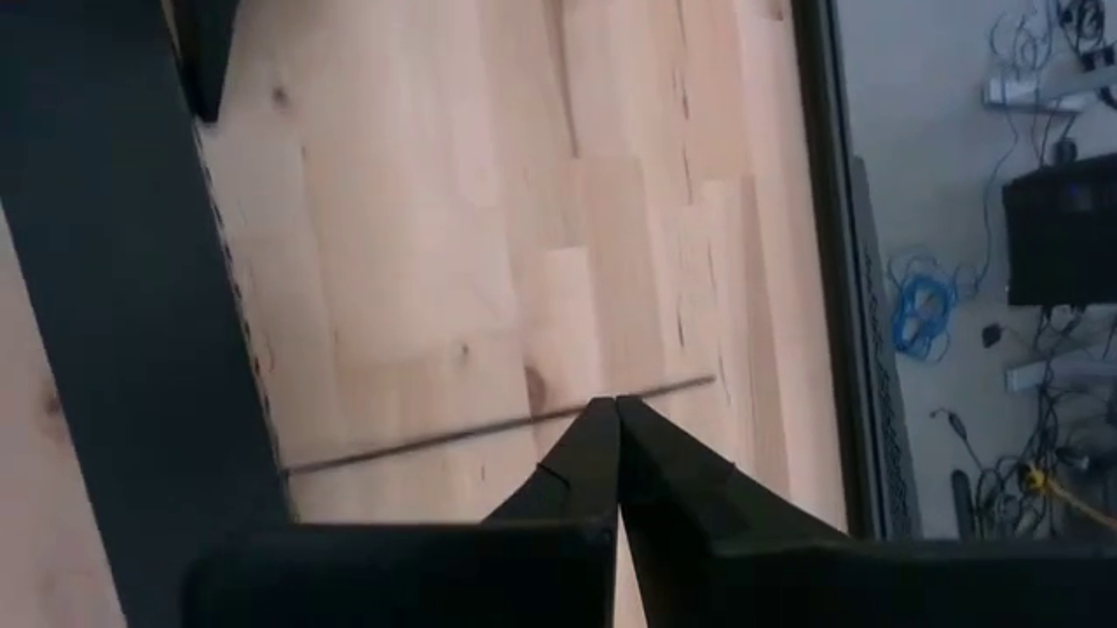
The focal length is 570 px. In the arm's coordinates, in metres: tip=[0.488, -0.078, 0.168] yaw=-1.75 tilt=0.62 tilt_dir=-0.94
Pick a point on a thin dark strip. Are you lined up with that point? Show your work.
Thin dark strip: pixel (419, 443)
Going straight down, the gripper lands at: (436, 379)
Gap right in the image ≈ -0.006 m
Gap up in the image ≈ -0.028 m
Image right, in the arm's axes = (cos(yaw), sin(yaw)) = (cos(-1.75), sin(-1.75)) = (-0.178, -0.984)
Image up, in the arm's axes = (-sin(yaw), cos(yaw)) = (0.984, -0.178)
Move = gap right · image right + gap up · image up = -0.006 · (-0.178, -0.984) + (-0.028) · (0.984, -0.178) = (-0.026, 0.011) m
Goal = tip + move = (0.488, -0.078) + (-0.026, 0.011) = (0.462, -0.067) m
Length of the move = √((-0.026)² + 0.011²) = 0.028 m
Lined up (within 0.02 m)? 0.028 ≥ 0.02, so no
